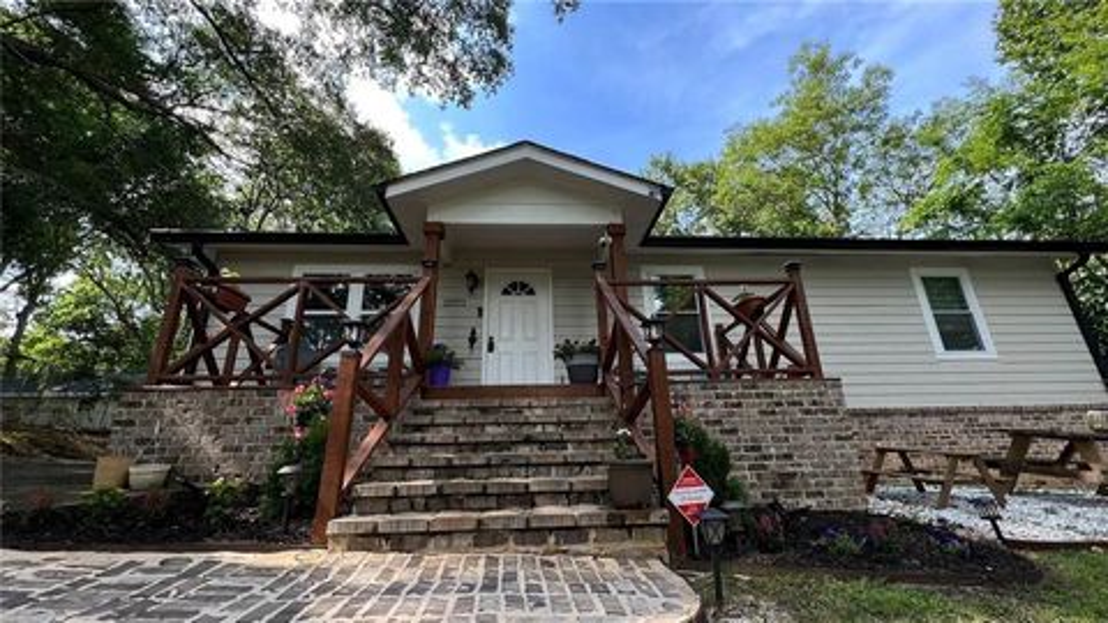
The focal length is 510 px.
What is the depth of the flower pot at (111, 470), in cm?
428.5
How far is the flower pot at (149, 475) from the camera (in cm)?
427.0
